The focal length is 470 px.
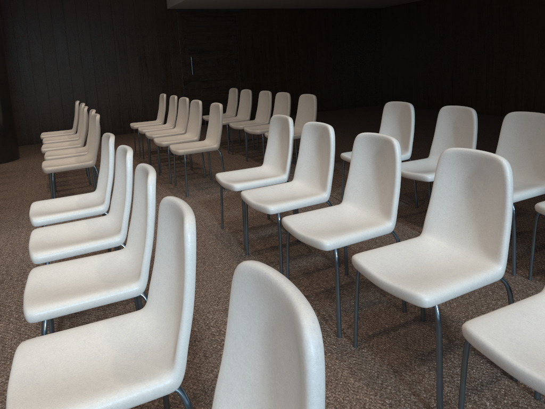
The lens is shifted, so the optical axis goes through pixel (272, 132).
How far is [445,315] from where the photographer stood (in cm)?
237

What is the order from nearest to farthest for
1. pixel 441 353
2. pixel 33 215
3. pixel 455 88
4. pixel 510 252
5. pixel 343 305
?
1. pixel 441 353
2. pixel 343 305
3. pixel 33 215
4. pixel 510 252
5. pixel 455 88

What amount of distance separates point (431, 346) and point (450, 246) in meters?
0.48

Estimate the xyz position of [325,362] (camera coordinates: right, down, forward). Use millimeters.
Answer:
(235, 1011, 2051)

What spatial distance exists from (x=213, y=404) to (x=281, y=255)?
1658mm

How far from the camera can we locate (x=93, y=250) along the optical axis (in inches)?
91.5

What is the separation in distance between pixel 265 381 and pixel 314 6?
1013 centimetres

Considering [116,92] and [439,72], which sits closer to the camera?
[116,92]

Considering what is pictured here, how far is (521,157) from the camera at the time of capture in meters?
3.10

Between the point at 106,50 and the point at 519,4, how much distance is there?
25.5 feet

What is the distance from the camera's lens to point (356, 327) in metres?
2.12

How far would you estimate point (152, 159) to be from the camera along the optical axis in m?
6.72

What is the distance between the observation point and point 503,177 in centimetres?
184

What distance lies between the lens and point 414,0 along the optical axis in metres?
10.5

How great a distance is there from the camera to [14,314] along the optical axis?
2605mm

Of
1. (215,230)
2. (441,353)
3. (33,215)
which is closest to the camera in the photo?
(441,353)

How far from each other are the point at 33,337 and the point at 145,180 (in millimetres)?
1089

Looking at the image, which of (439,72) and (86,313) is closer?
(86,313)

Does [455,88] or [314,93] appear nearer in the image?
[455,88]

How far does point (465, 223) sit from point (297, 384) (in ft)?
4.70

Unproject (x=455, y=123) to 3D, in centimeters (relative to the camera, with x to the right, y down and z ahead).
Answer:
(142, -7, 362)

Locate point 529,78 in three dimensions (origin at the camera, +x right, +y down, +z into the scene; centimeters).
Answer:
(465, -97, 843)

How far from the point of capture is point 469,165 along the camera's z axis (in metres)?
2.03
